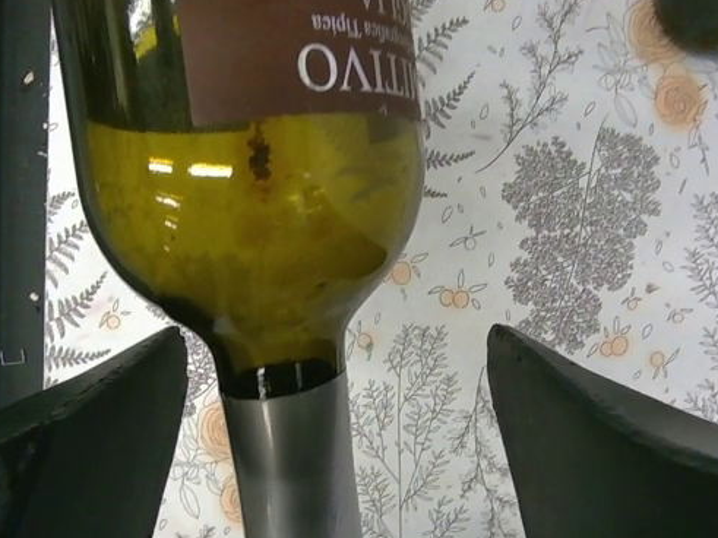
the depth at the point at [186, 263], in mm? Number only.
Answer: 104
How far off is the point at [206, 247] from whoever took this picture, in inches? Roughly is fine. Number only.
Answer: 4
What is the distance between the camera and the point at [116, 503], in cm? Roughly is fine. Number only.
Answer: 10
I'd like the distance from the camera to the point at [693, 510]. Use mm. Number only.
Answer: 64
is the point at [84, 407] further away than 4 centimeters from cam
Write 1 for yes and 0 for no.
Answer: 1
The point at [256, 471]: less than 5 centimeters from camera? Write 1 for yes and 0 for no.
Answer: 0
